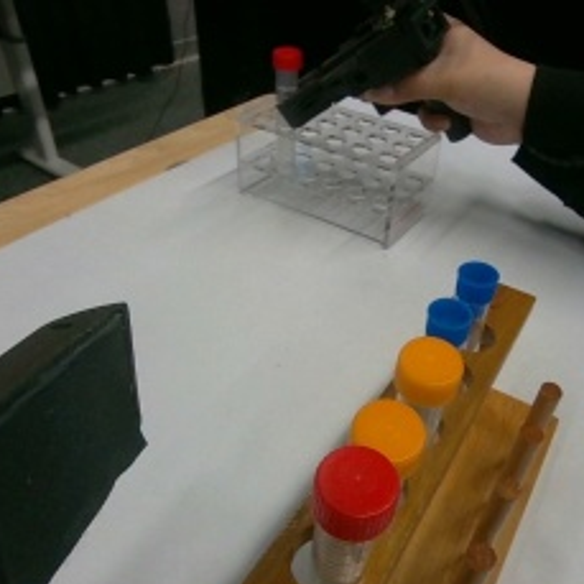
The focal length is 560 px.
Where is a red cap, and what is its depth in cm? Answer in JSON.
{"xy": [358, 483], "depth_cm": 13.1}
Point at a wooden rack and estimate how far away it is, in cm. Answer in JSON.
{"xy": [437, 554], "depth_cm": 23.9}
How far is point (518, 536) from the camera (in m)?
0.264
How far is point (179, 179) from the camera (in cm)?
51.7
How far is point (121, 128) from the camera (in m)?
2.088
